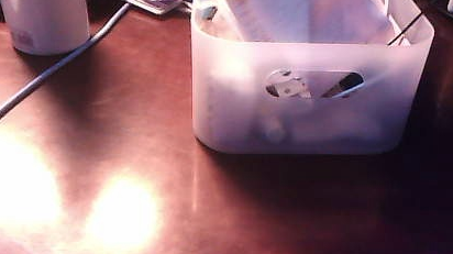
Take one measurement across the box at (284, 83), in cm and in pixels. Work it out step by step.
Physical size: about 14.0 cm
Opposite edges: (192, 80), (416, 88)
Apparent size = sqrt((416 - 192)^2 + (88 - 80)^2) = 224 px
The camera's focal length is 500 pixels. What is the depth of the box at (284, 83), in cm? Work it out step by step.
Distance = focal length * physical size / apparent size = 500 * 14.0 / 224 = 31.2 cm
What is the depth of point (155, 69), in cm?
41.3
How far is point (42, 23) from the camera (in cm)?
40.2
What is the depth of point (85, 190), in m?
0.30
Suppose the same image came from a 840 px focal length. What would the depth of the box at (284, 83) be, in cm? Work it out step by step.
Distance = focal length * physical size / apparent size = 840 * 14.0 / 224 = 52.5 cm
